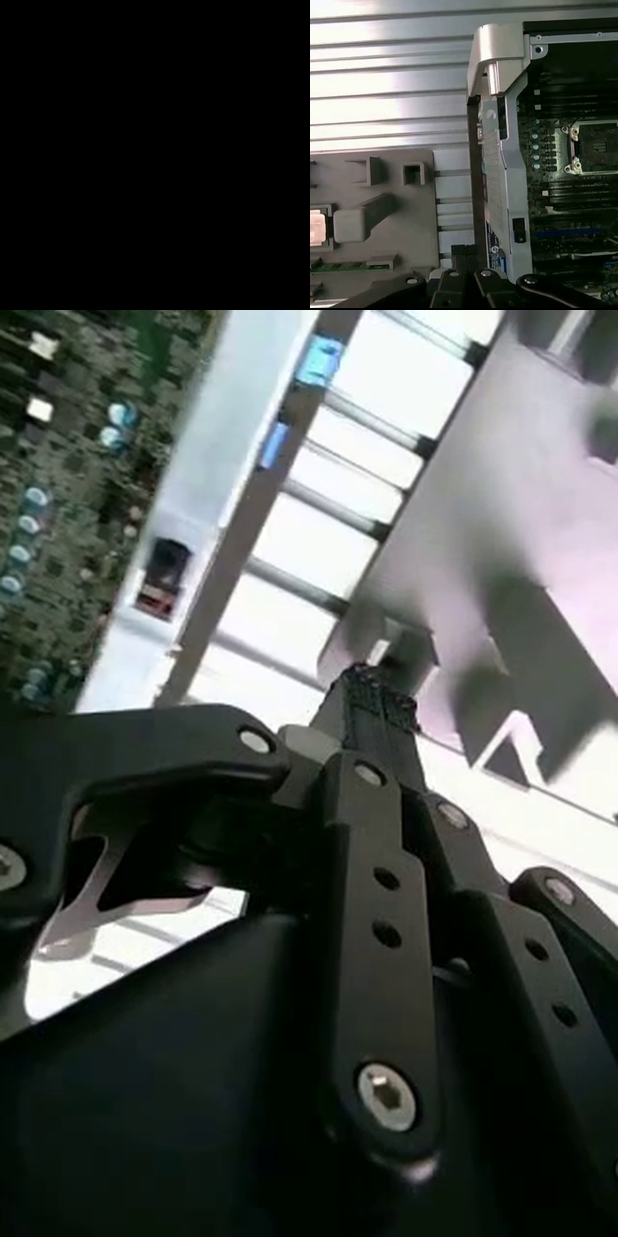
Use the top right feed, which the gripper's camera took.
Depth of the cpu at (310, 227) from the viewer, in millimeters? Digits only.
335
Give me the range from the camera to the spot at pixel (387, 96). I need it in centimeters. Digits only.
37.1
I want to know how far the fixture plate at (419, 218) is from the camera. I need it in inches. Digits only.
14.2
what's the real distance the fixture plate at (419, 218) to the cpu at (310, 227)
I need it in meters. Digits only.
0.150
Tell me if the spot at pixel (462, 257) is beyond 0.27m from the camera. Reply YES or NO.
NO
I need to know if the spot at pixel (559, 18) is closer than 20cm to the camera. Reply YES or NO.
NO
